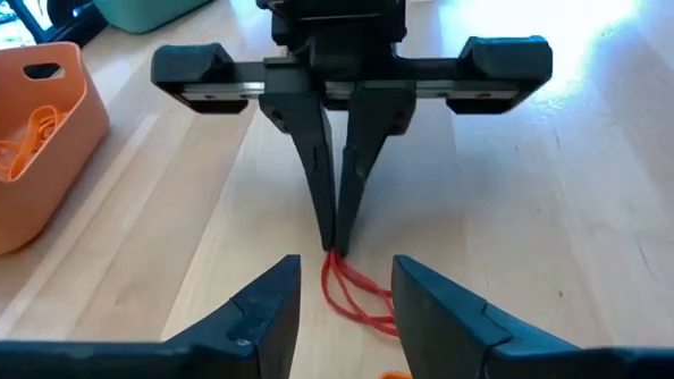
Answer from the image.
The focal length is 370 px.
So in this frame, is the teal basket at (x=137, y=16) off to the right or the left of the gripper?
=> left
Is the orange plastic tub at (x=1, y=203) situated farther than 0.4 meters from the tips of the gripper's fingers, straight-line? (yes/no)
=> no
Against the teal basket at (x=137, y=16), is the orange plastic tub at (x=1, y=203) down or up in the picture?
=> down
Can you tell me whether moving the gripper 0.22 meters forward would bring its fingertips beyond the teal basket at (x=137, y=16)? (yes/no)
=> no
